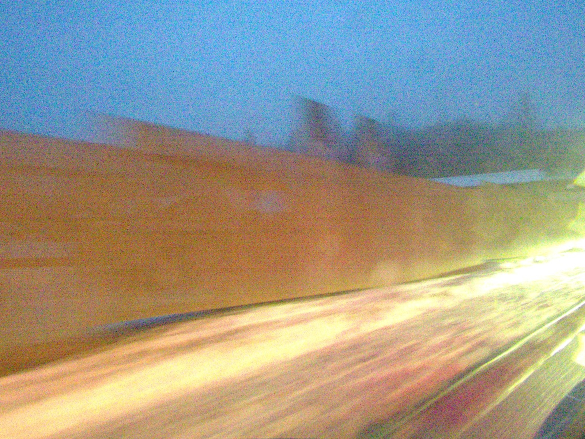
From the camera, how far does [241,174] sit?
4.56 meters

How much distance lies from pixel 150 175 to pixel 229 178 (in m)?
0.94

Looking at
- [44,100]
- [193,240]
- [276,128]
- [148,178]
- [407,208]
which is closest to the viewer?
[44,100]

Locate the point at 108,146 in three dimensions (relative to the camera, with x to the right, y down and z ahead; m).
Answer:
(-1.82, -0.69, 3.55)

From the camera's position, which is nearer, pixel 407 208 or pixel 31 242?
pixel 31 242

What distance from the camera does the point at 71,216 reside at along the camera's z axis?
3.34m

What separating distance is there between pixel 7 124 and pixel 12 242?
37.5 inches

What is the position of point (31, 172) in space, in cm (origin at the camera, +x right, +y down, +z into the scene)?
(-228, -40, 312)

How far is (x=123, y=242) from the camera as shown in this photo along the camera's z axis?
3632 mm

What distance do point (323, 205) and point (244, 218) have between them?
1469mm

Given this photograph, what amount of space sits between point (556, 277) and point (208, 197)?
8.48m

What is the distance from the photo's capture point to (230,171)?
447 centimetres

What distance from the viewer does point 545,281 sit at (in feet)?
26.8

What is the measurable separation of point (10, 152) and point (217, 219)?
2051 millimetres

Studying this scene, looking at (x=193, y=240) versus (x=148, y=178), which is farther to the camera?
(x=193, y=240)

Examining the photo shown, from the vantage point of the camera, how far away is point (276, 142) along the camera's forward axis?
16.1 feet

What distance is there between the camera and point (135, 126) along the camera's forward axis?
372 centimetres

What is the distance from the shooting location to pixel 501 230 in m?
10.1

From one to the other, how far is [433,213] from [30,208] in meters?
6.93

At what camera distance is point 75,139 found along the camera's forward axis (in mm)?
3342

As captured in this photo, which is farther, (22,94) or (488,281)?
(488,281)

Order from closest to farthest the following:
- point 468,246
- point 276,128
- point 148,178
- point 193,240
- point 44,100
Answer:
1. point 44,100
2. point 148,178
3. point 193,240
4. point 276,128
5. point 468,246

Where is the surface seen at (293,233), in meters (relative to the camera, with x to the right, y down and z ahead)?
(0.02, 0.19, 5.13)
